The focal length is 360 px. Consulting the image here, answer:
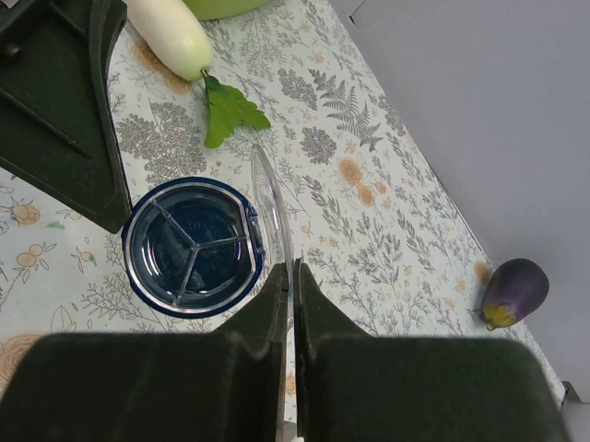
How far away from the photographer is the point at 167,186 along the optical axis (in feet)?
0.61

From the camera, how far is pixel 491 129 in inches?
21.79

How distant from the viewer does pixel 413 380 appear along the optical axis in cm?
3.2

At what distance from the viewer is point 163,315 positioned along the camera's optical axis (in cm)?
32.5

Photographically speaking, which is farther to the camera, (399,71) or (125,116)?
(399,71)

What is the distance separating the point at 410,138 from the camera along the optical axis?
0.62m

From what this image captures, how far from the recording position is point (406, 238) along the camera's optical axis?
0.53 m

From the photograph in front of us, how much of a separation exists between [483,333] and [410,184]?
0.26m

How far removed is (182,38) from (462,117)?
435 millimetres

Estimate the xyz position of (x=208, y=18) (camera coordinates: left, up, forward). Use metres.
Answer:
(0.110, 0.261, 0.455)

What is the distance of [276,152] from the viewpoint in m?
0.45

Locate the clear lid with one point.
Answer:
(269, 207)

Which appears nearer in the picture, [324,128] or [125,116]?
[125,116]

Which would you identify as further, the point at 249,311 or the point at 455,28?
the point at 455,28

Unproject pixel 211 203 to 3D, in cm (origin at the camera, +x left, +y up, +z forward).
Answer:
(4.4, 1.1, 19.2)

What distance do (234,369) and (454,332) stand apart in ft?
1.81

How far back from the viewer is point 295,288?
114mm

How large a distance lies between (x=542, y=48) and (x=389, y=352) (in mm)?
593
